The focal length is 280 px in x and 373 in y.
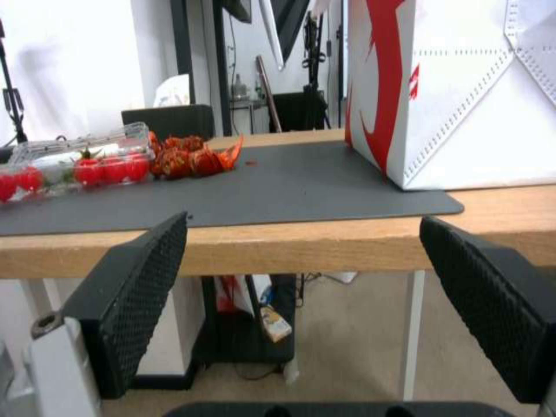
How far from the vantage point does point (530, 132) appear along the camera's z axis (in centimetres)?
25.3

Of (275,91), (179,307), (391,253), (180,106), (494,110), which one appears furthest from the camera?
(275,91)

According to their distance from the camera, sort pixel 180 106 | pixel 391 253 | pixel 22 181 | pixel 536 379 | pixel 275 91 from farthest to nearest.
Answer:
pixel 275 91, pixel 180 106, pixel 22 181, pixel 391 253, pixel 536 379

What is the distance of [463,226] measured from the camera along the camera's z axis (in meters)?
0.196

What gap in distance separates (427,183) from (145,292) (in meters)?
0.256

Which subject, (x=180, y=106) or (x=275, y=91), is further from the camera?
(x=275, y=91)

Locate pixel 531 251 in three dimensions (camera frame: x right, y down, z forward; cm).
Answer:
(16.7, 2.1, 18.2)

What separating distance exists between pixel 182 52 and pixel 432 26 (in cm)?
90.6

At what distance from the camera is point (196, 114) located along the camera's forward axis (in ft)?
2.524

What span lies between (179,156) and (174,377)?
97.5 cm

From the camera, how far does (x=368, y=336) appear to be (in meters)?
1.317

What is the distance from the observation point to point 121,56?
800 mm

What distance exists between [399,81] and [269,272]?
7.25 inches

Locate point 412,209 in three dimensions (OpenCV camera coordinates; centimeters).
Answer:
(11.0, 0.0, 22.8)

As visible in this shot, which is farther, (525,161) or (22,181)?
(22,181)

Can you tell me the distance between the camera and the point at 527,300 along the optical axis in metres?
0.071

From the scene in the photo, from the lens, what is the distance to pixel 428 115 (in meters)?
0.251

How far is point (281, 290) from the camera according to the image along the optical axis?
58.59 inches

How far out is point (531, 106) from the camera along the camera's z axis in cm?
25.1

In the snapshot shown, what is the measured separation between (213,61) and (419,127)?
1.312 meters

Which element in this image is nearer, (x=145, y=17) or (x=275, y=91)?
(x=145, y=17)

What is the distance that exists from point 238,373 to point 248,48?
2.255m

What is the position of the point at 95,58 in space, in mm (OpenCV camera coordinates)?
(-529, -328, 807)
